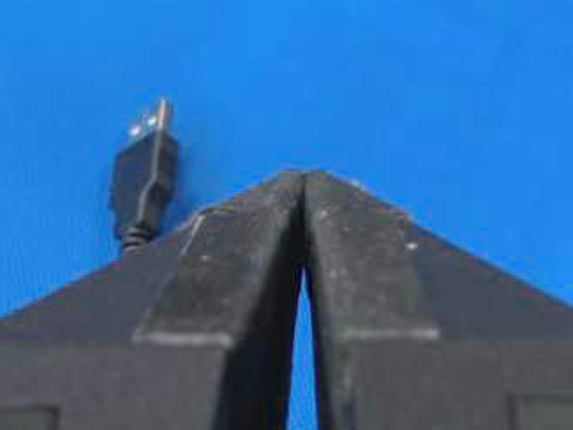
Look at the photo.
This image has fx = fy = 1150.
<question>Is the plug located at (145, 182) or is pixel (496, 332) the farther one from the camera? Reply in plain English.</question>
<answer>The plug located at (145, 182) is further away.</answer>
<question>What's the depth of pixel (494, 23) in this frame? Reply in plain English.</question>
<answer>Estimated at 35.0 cm.</answer>
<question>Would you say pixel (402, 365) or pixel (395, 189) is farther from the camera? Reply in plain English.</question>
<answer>Probably pixel (395, 189).</answer>
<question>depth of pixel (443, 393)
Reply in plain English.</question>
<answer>About 7.5 cm.</answer>
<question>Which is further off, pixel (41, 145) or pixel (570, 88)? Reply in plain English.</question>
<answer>Farther: pixel (570, 88)</answer>
